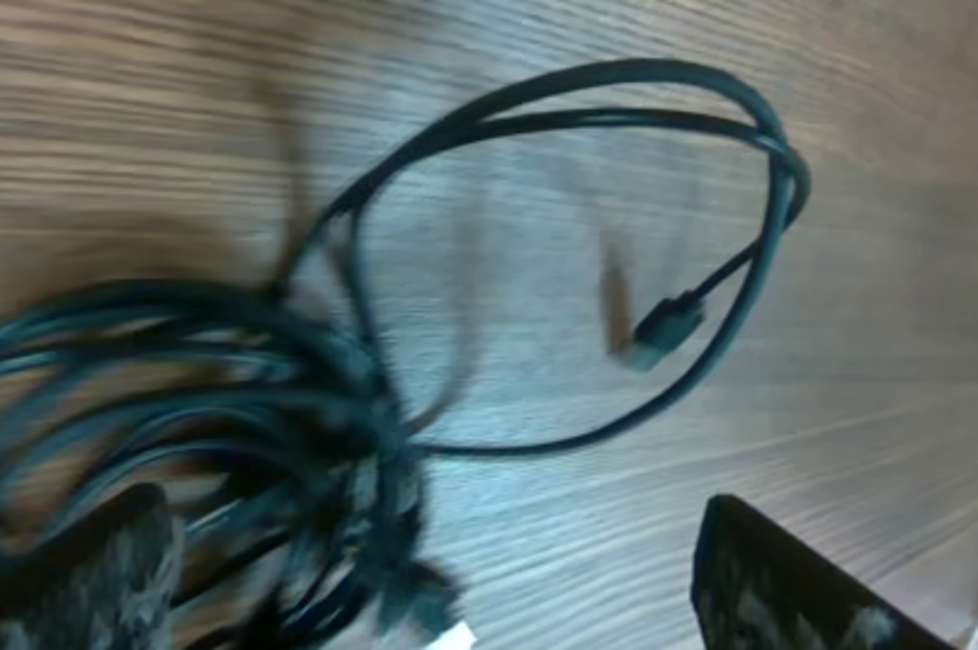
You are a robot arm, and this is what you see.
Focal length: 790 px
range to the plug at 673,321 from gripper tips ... 16.0 cm
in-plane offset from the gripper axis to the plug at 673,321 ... right by 6.9 cm and down by 5.2 cm
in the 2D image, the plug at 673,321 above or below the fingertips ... above
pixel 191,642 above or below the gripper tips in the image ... below
